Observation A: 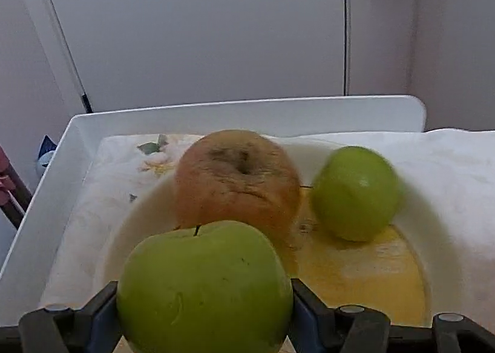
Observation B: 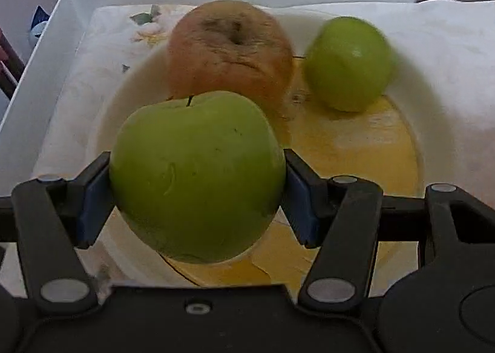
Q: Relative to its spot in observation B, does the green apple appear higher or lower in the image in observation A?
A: Lower
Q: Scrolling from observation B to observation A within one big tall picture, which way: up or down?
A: Up
